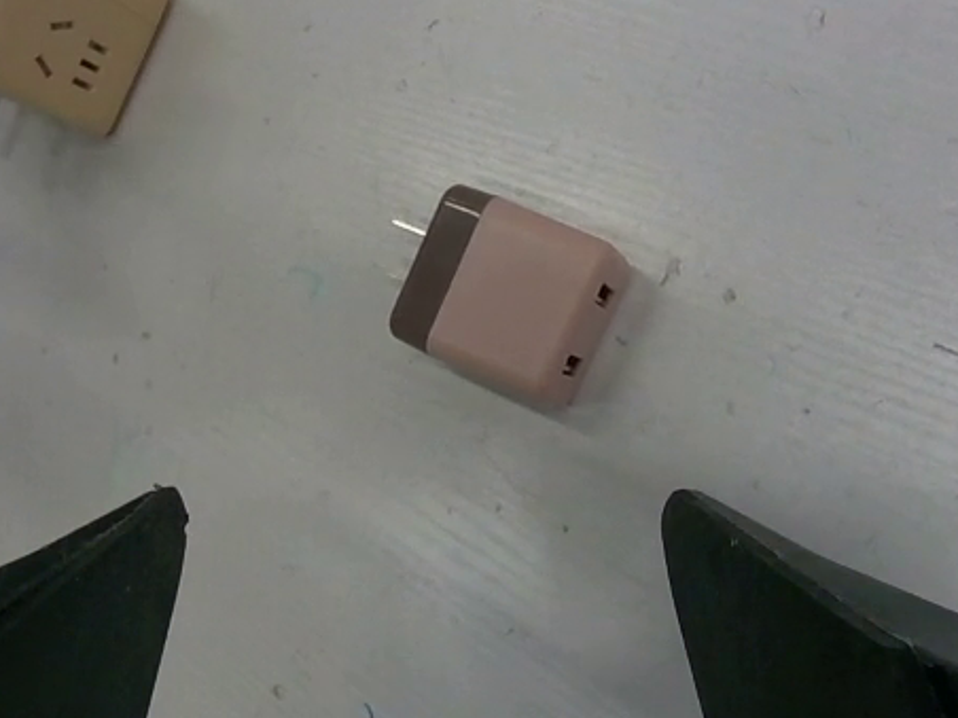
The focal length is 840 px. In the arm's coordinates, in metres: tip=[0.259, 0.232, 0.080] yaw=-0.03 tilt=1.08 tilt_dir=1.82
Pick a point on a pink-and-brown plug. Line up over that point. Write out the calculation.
Pink-and-brown plug: pixel (511, 299)
Going straight down, the gripper lands at: (551, 515)
Offset right in the picture ≈ 0.002 m
Offset up in the picture ≈ 0.048 m
Picture right, in the arm's axes = (cos(yaw), sin(yaw)) = (cos(-0.03), sin(-0.03)) = (1.000, -0.030)
Picture up, in the arm's axes = (-sin(yaw), cos(yaw)) = (0.030, 1.000)
Move = offset right × picture right + offset up × picture up = 0.002 × (1.000, -0.030) + 0.048 × (0.030, 1.000) = (0.003, 0.048) m
Goal = tip + move = (0.259, 0.232) + (0.003, 0.048) = (0.262, 0.280) m
Distance to move = √(0.003² + 0.048²) = 0.048 m
Already lined up (within 0.02 m)? 0.048 ≥ 0.02, so no
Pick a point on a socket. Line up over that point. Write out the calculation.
Socket: pixel (66, 28)
Going straight down, the gripper lands at: (551, 515)
Offset right in the picture ≈ -0.142 m
Offset up in the picture ≈ 0.150 m
Picture right, in the arm's axes = (cos(yaw), sin(yaw)) = (cos(-0.03), sin(-0.03)) = (1.000, -0.030)
Picture up, in the arm's axes = (-sin(yaw), cos(yaw)) = (0.030, 1.000)
Move = offset right × picture right + offset up × picture up = -0.142 × (1.000, -0.030) + 0.150 × (0.030, 1.000) = (-0.137, 0.154) m
Goal = tip + move = (0.259, 0.232) + (-0.137, 0.154) = (0.122, 0.386) m
Distance to move = √((-0.137)² + 0.154²) = 0.206 m
Already lined up (within 0.02 m)? 0.206 ≥ 0.02, so no
